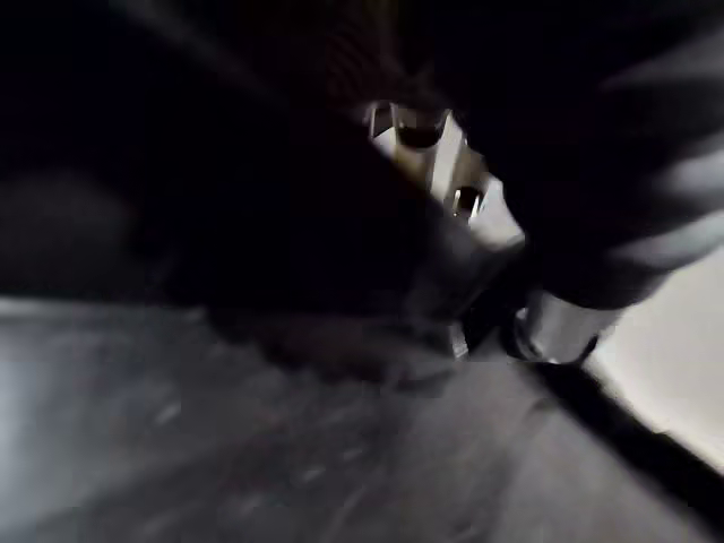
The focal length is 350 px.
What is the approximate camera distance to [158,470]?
2.51 inches

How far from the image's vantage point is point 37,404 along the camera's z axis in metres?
0.065

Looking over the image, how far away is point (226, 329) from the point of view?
88mm

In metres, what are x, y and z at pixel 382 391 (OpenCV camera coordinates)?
(0.003, 0.026, 0.093)

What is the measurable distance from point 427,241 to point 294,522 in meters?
0.072

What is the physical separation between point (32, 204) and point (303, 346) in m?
0.061

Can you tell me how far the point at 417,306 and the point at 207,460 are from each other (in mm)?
67

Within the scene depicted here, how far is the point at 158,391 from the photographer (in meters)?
0.074

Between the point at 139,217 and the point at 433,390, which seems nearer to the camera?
the point at 139,217

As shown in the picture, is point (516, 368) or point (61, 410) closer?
point (61, 410)

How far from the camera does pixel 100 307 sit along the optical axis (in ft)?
0.259

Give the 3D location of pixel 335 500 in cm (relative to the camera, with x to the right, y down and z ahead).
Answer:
(-0.7, 4.0, 6.8)

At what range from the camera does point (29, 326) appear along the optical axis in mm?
72

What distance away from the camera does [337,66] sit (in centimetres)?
6.5

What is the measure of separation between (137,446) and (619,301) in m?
0.092

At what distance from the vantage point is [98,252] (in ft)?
0.243

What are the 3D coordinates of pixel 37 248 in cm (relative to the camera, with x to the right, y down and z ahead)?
(-6.5, -0.9, 6.9)

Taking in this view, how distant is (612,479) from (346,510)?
11.5cm

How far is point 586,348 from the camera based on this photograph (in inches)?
3.26

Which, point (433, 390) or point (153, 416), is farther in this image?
point (433, 390)

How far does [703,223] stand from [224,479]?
0.086 m
